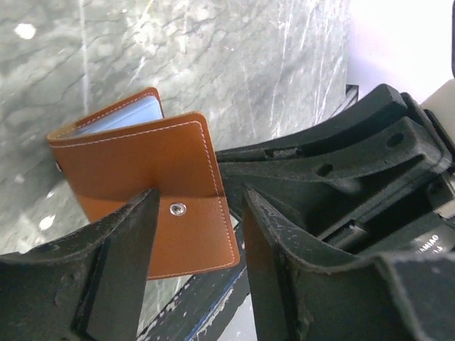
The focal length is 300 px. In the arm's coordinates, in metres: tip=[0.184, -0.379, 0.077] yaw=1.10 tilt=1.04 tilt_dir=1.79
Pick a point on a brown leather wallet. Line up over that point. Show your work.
Brown leather wallet: pixel (165, 154)
Going straight down, the gripper lands at: (126, 171)
Gap right in the image: about -0.017 m (measured parallel to the ground, though from here the point appears right of the landing spot)
Gap up in the image: about 0.024 m
Image right, in the arm's axes = (cos(yaw), sin(yaw)) = (cos(1.10), sin(1.10)) = (0.454, 0.891)
Image up, in the arm's axes = (-sin(yaw), cos(yaw)) = (-0.891, 0.454)
Move = gap right * image right + gap up * image up = -0.017 * (0.454, 0.891) + 0.024 * (-0.891, 0.454) = (-0.029, -0.004) m
Goal = tip + move = (0.184, -0.379) + (-0.029, -0.004) = (0.155, -0.383) m
Distance to move = sqrt((-0.029)^2 + (-0.004)^2) = 0.029 m
Lined up before moving (within 0.02 m)? 0.029 >= 0.02, so no
